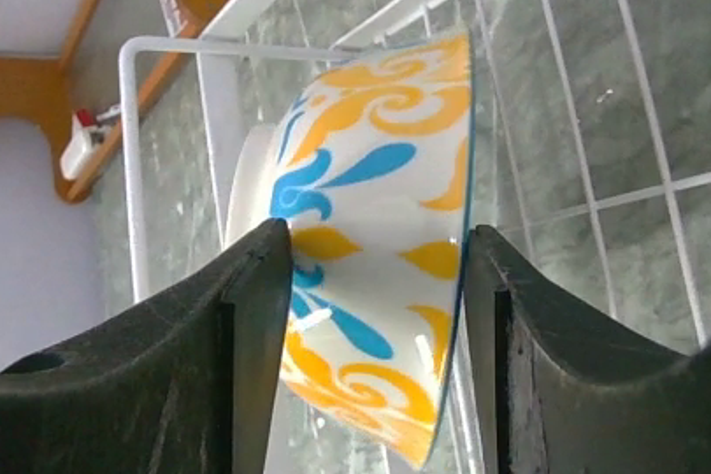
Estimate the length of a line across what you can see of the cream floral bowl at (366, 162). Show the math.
Physical size: about 8.6 cm
Edges: (332, 415), (360, 58)
Apparent size = sqrt((360 - 332)^2 + (415 - 58)^2) = 358 px
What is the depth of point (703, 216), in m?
0.217
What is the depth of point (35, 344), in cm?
81.2
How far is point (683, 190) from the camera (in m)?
0.222
